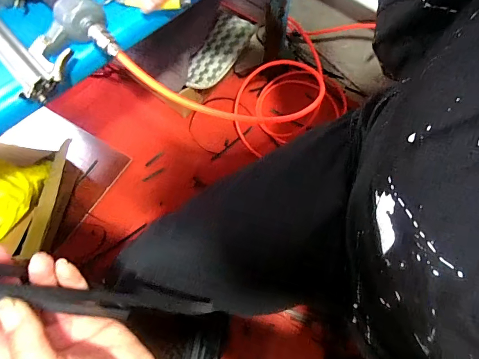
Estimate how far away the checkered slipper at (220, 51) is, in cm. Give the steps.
Opposite edges: (240, 18), (194, 89)
Actual span across the line of sight ≈ 23.2 cm
Apparent span = √((240 − 194)² + (89 − 18)²) = 85 px
Focal length ≈ 330 px
Depth = focal length × actual span / apparent span = 330 × 23.2 / 85 = 90.1 cm
